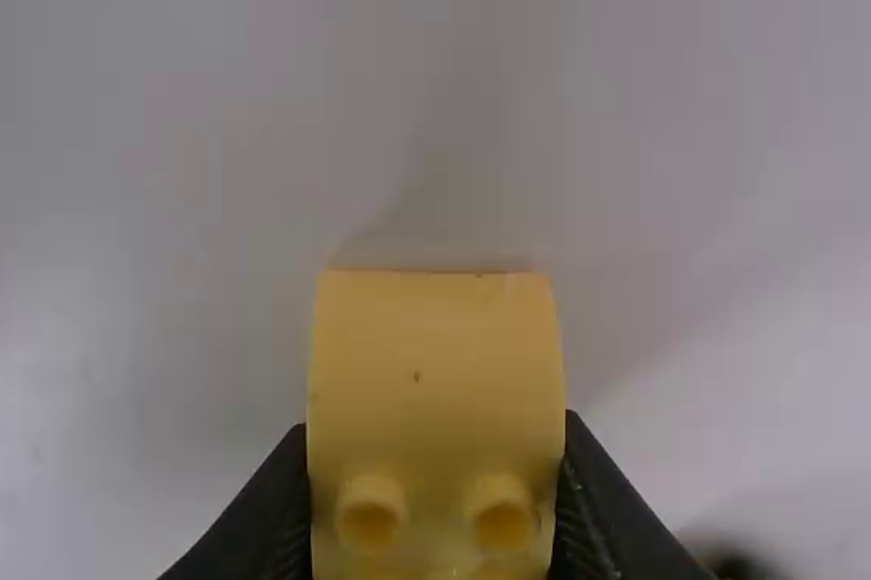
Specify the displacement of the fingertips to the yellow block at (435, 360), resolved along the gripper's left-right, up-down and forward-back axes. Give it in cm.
right by 0.2 cm; up by 2.4 cm; back by 0.7 cm
